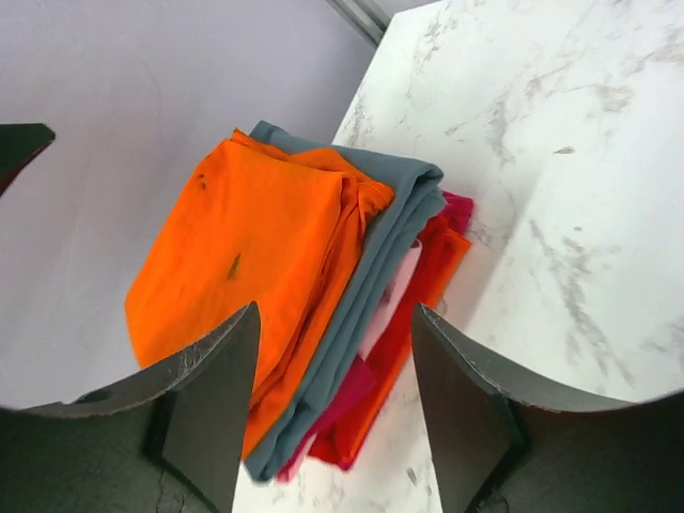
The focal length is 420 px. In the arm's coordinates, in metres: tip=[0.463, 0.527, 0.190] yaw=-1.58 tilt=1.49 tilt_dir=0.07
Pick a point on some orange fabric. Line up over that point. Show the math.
Orange fabric: at (336, 446)
Going straight down, the gripper lands at: (526, 402)
Error right in the picture ≈ -0.138 m
Error up in the picture ≈ -0.010 m
Picture right, in the arm's axes = (cos(yaw), sin(yaw)) = (cos(-1.58), sin(-1.58)) = (-0.009, -1.000)
Picture up, in the arm's axes = (-sin(yaw), cos(yaw)) = (1.000, -0.009)
Move = error right × picture right + error up × picture up = -0.138 × (-0.009, -1.000) + (-0.010) × (1.000, -0.009) = (-0.009, 0.138) m
New position = tip + move = (0.463, 0.527) + (-0.009, 0.138) = (0.454, 0.665) m
Distance to move = √((-0.009)² + 0.138²) = 0.138 m
Lined up already (within 0.02 m)? 0.138 ≥ 0.02, so no
